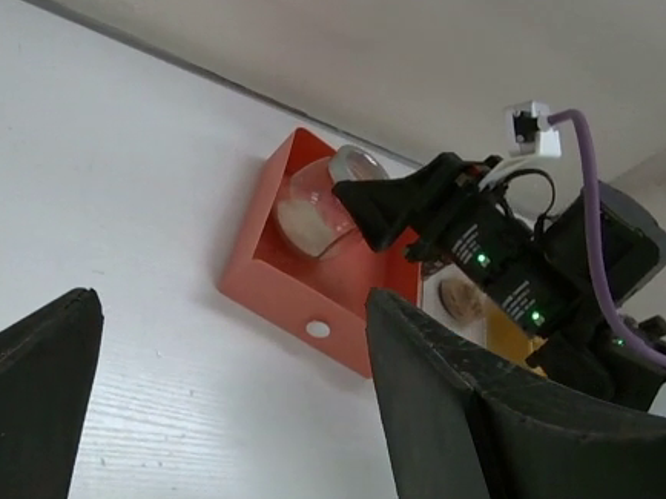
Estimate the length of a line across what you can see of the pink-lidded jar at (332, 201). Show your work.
True size ~ 8.9 cm
Edge pixels: (310, 163), (357, 242)
Size in the image = sqrt((357 - 310)**2 + (242 - 163)**2) = 92 px
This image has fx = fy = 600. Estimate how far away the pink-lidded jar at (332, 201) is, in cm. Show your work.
Distance from the camera = focal length * true size / size in the image = 600 * 8.9 / 92 = 58.0 cm
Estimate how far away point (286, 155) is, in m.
0.597
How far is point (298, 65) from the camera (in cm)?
70.0
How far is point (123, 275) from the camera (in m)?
0.502
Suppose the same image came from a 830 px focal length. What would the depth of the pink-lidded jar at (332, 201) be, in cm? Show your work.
Distance from the camera = focal length * true size / size in the image = 830 * 8.9 / 92 = 80.3 cm
